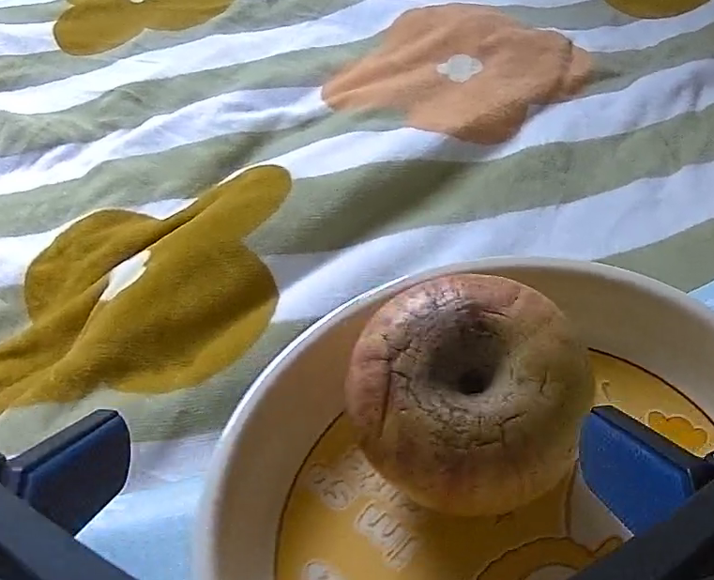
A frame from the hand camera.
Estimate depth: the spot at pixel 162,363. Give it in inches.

19.2 in from the camera.

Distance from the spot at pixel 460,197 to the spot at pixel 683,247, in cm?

About 19.2 cm, straight-line.

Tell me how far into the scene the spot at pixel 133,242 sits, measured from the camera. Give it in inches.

22.7 in.

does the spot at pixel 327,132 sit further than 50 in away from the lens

No

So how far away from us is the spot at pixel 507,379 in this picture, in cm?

It's roughly 18.3 cm from the lens.

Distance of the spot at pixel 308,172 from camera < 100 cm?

Yes

